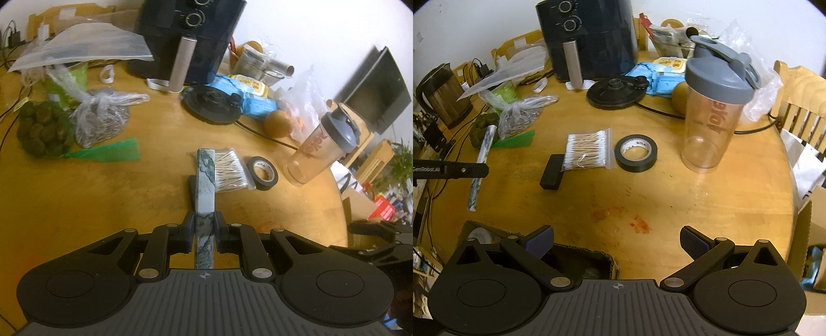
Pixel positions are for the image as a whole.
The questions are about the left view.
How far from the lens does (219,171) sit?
30.4 cm

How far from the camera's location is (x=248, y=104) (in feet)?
1.484

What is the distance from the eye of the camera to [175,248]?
9.3 centimetres

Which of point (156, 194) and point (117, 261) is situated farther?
point (156, 194)

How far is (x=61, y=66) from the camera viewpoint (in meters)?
0.197

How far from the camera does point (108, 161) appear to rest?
0.872ft

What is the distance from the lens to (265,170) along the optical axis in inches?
14.75

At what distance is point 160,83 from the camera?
1.322 ft

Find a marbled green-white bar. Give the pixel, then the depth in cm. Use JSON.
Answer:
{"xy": [205, 186], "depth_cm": 13.3}

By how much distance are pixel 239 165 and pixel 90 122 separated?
26.7 cm

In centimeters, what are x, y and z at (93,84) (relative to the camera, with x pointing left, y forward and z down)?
(25.7, 34.8, -20.1)

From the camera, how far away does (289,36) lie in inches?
25.57

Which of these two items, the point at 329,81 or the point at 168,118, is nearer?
the point at 168,118

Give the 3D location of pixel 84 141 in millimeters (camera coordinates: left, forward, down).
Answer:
(194, 256, -49)

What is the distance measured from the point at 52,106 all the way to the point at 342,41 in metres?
1.208

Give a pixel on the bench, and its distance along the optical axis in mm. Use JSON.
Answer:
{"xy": [103, 197], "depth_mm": 234}

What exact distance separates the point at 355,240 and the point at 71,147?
63.9 centimetres

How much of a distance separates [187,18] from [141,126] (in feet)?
0.778

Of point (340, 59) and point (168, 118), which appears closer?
point (168, 118)
